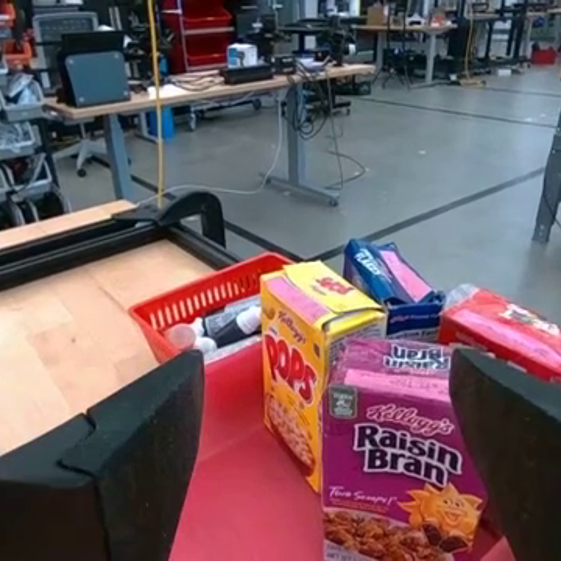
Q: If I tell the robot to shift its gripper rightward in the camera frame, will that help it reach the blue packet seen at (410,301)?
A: yes
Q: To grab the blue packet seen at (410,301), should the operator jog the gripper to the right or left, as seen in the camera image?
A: right
